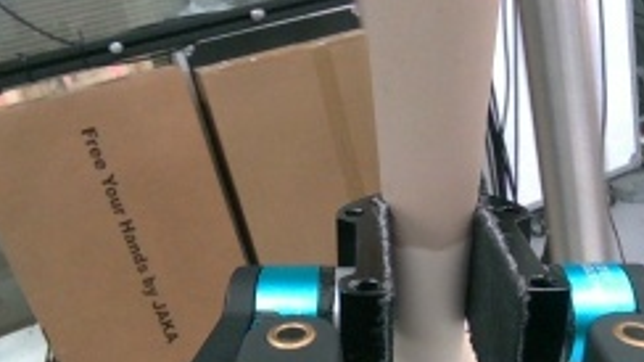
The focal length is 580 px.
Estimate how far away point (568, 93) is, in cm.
16.6
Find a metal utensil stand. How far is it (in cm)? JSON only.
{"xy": [555, 80], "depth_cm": 16.5}
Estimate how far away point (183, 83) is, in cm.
164.8
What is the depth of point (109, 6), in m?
2.303
